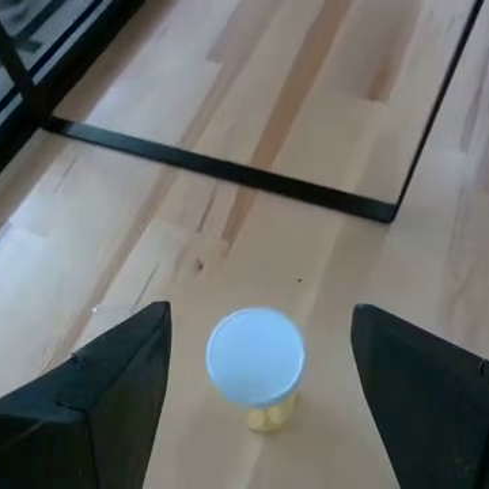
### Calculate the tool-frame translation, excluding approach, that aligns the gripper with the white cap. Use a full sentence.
You point straight at the white cap after moving 0.4 centimetres left and 1.2 centimetres down.

